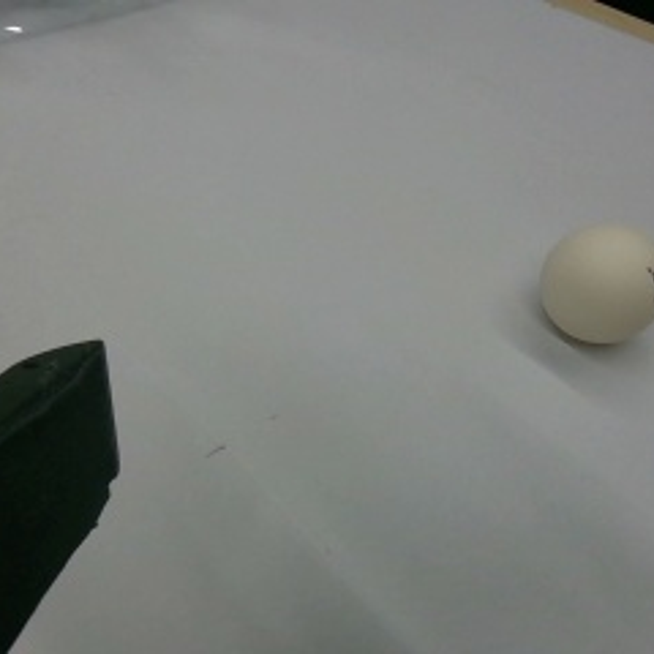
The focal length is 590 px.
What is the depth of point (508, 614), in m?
0.143
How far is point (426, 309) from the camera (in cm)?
20.7
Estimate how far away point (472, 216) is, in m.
0.243
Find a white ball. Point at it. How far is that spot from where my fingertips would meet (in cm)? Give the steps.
Where the fingertips would meet: pixel (397, 360), depth ≈ 11.2 cm
White ball: pixel (606, 268), depth ≈ 18.1 cm
Forward = object depth − fingertip depth = 18.1 − 11.2 = 6.9 cm
Right of the fingertips ≈ 7.0 cm
Down from the fingertips ≈ -2.4 cm
Distance = √(forward² + right² + down²) = √(6.9² + 7.0² + (-2.4)²) = 10.1 cm
